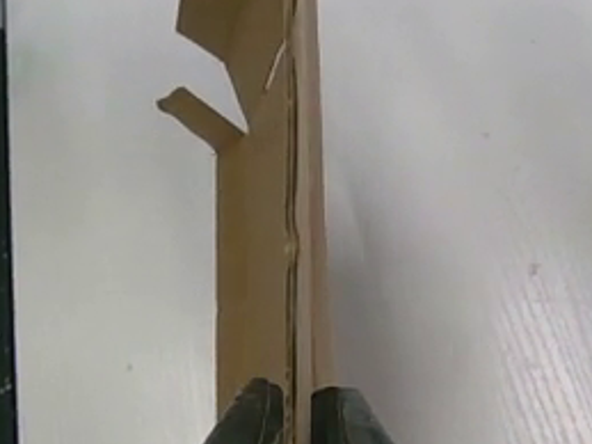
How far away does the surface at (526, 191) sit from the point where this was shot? 495 mm
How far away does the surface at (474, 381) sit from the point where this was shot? 450 mm
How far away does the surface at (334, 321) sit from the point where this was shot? 494 mm
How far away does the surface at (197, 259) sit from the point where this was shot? 532 mm
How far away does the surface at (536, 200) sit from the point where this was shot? 491 mm
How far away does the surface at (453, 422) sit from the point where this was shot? 443 mm
